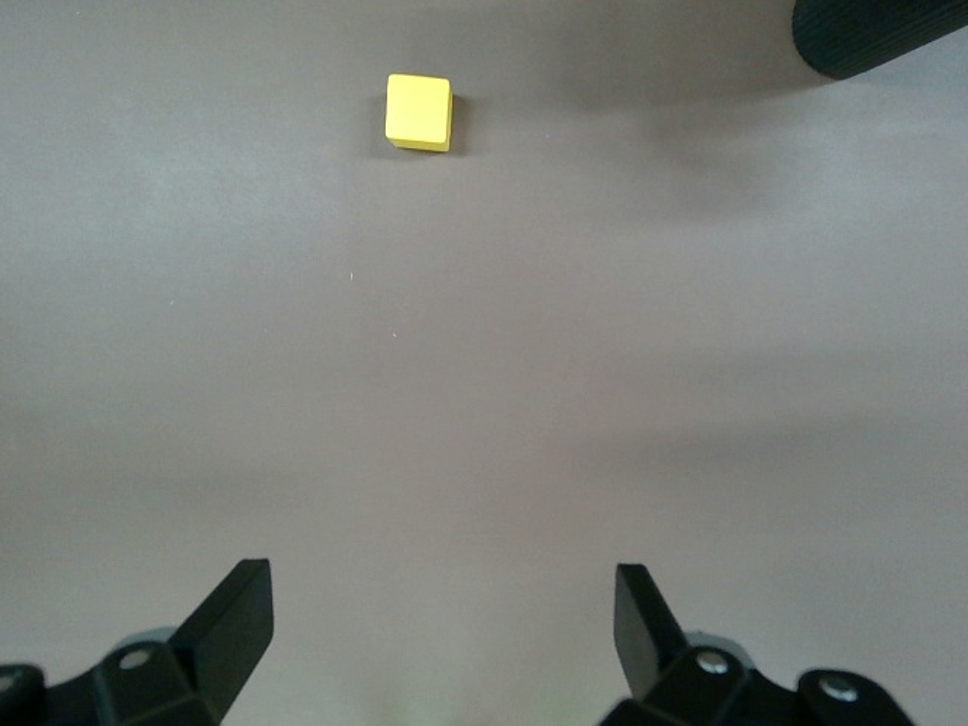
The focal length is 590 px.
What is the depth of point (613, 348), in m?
0.56
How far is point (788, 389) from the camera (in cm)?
56.5
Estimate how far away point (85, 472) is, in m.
0.59
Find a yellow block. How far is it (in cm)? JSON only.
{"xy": [418, 99], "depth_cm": 46.4}
